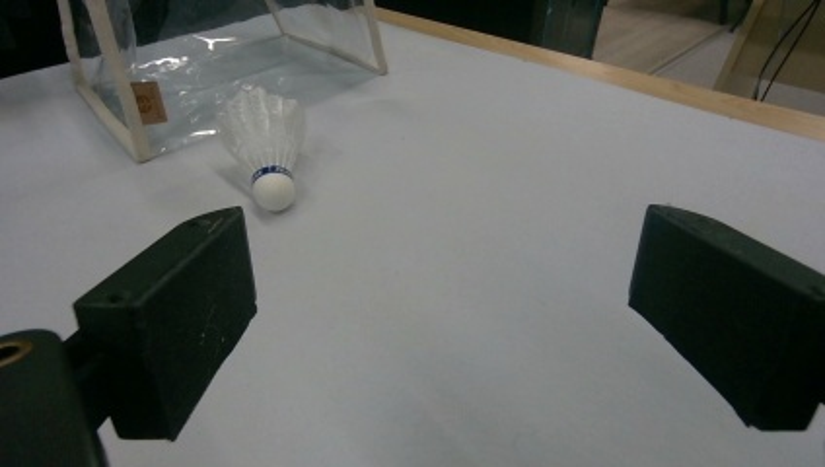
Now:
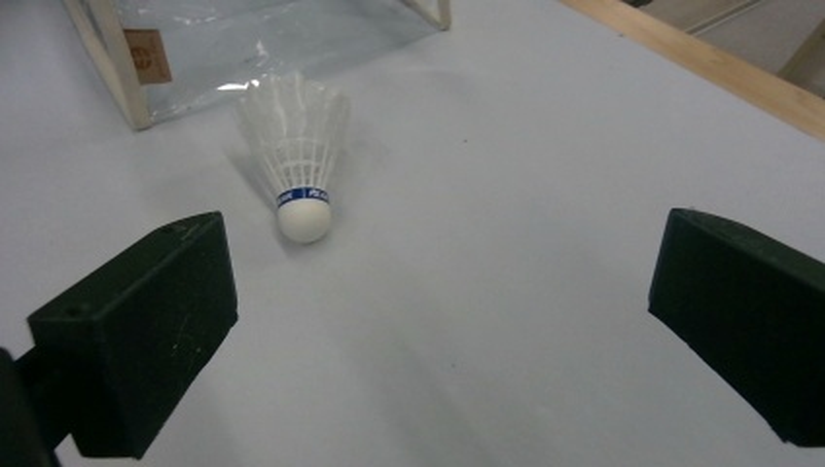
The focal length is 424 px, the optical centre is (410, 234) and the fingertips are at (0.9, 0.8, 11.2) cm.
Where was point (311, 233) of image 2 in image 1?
[279, 202]
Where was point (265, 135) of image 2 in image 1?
[240, 135]
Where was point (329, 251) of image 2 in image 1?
[296, 217]
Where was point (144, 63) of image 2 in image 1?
[146, 107]
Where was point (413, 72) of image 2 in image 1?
[360, 103]
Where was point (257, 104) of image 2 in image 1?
[233, 114]
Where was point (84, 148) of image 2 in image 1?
[98, 179]
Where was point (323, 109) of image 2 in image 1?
[283, 114]
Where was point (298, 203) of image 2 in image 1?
[266, 177]
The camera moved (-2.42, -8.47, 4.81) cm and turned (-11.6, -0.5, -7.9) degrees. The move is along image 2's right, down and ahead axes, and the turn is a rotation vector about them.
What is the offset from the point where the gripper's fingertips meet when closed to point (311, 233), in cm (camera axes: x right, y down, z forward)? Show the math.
Same point in image 1: (279, 202)
Lens distortion: small
Without the rotation = (279, 202) rotated by (11.6, 0.5, 7.9) degrees = (290, 95)
Shift in y = 95 - 233 = -138 px
Pixels from centre = 95 - 234 = -139 px
Depth = (focal length · move down - pixels from centre · move ahead) / shift = (424 · (-8.47) - (-139) · 4.81) / (-138) = (-3591.28 - (-668.59)) / (-138) = -2922.69 / (-138) = 21.2 cm
Right of the camera = (x - centre x) · depth / focal length = (311 - 410) · 21.2 / 424 = -4.9 cm
Down from the camera = (y - centre y) · depth / focal length = (233 - 234) · 21.2 / 424 = 0.0 cm
Offset = (right, down, depth) - fingertips = (-4.9, 0.0, 21.2) - (0.9, 0.8, 11.2) = (-5.8, -0.8, 10.0) cm
Would the fingertips close on that exact spot? no
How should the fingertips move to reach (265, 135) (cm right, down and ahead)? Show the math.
Same point in image 1: (240, 135)
Lens distortion: small
Without the rotation = (240, 135) rotated by (11.6, 0.5, 7.9) degrees = (254, 15)
Shift in y = 15 - 135 = -120 px
Pixels from centre = 15 - 234 = -219 px
Depth = (focal length · move down - pixels from centre · move ahead) / shift = (424 · (-8.47) - (-219) · 4.81) / (-120) = (-3591.28 - (-1053.39)) / (-120) = -2537.89 / (-120) = 21.1 cm
Right of the camera = (x - centre x) · depth / focal length = (265 - 410) · 21.1 / 424 = -7.2 cm
Down from the camera = (y - centre y) · depth / focal length = (135 - 234) · 21.1 / 424 = -4.9 cm
Offset = (right, down, depth) - fingertips = (-7.2, -4.9, 21.1) - (0.9, 0.8, 11.2) = (-8.1, -5.7, 9.9) cm
Would the fingertips close on that exact spot? no
